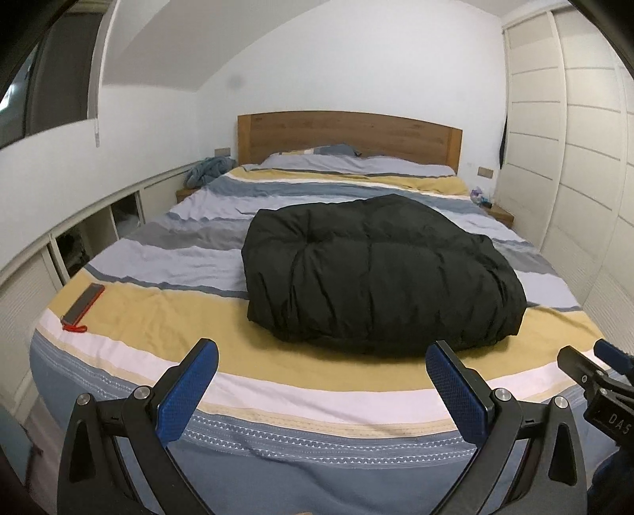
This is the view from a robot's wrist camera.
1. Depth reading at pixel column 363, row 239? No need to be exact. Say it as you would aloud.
Three hundred eighty-nine millimetres
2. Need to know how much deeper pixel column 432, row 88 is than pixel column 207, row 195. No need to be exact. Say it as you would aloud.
Three hundred twenty millimetres
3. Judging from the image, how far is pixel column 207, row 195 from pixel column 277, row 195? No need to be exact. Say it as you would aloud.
Three hundred sixty-one millimetres
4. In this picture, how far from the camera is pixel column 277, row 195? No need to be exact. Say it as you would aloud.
One thousand one hundred fifty-two millimetres
